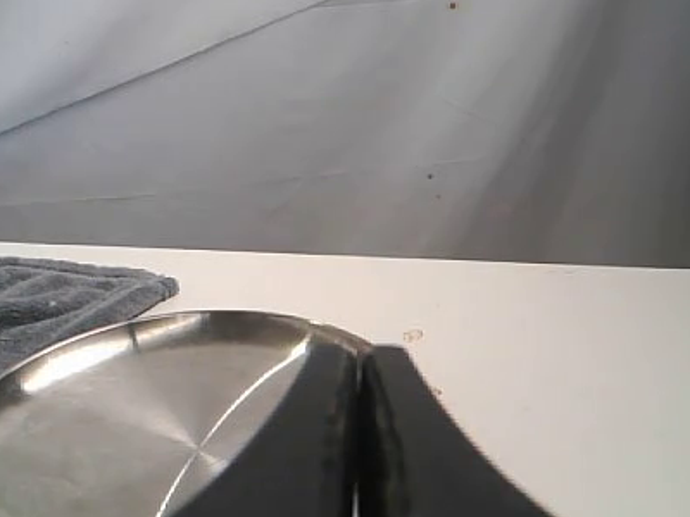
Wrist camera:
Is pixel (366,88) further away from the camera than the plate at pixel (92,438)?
yes
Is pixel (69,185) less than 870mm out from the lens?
no
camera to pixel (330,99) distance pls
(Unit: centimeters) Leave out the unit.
118.2
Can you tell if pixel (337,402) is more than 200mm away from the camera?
no
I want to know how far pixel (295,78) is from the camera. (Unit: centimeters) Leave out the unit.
116.8
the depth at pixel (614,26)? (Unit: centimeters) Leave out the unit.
115.7
